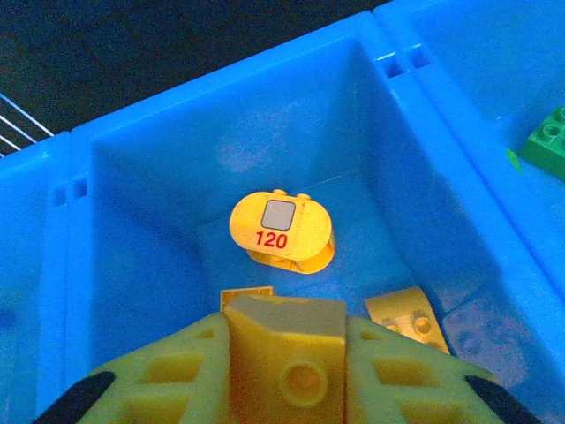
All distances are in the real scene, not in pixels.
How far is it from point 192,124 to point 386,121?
0.090 m

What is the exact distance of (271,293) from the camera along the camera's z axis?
196mm

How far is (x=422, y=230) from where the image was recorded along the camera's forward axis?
155 mm

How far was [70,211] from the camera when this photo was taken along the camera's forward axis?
0.470 ft

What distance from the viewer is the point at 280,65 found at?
0.499ft

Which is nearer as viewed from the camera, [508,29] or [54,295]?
[54,295]

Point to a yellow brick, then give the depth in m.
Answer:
(287, 361), 0.071 m

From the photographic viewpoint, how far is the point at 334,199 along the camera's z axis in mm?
234

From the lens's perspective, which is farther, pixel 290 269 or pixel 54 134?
pixel 54 134

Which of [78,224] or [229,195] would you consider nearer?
[78,224]

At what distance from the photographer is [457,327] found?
15.1 cm

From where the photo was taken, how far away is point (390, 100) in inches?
5.30

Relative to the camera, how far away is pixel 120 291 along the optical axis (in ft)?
0.465

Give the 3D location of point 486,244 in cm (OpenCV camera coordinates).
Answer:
(6.1, 1.0, 10.1)

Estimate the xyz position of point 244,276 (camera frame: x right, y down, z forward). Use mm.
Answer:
(-25, 43, 228)

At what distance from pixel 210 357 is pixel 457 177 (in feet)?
0.305

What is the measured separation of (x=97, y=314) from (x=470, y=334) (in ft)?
0.477

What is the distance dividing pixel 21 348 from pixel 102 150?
183 mm
